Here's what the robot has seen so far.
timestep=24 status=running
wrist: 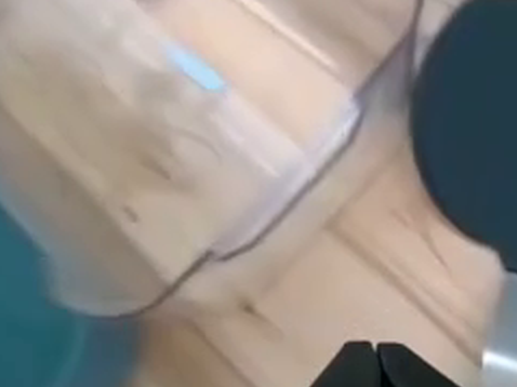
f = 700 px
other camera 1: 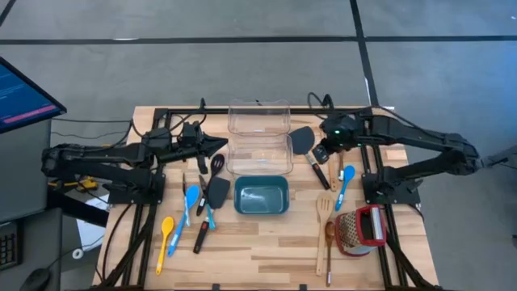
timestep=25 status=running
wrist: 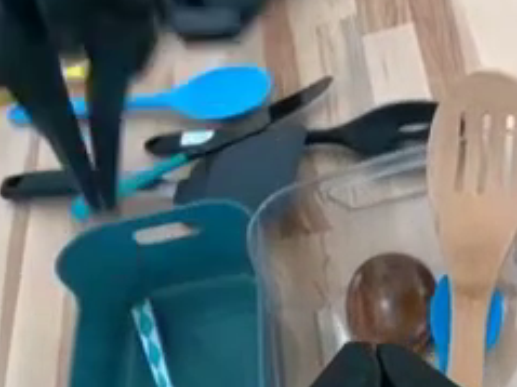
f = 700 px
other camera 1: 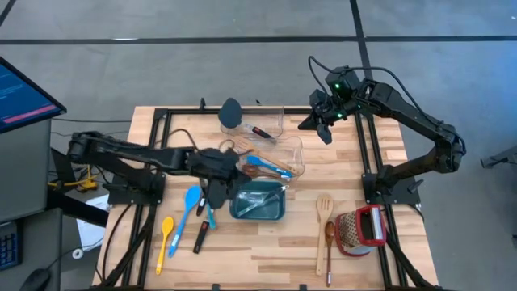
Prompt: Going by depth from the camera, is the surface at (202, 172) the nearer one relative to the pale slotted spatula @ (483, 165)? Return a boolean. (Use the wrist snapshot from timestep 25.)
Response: False

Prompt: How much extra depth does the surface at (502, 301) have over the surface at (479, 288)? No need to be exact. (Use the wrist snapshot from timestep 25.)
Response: Approximately 7 centimetres

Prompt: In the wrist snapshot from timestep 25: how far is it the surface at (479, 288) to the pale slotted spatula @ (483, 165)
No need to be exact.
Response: Approximately 7 centimetres

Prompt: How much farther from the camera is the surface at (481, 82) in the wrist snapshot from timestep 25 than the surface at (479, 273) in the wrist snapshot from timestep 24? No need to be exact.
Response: 7 centimetres

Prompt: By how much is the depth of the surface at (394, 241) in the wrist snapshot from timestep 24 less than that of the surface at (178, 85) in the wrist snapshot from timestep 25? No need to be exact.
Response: 30 centimetres

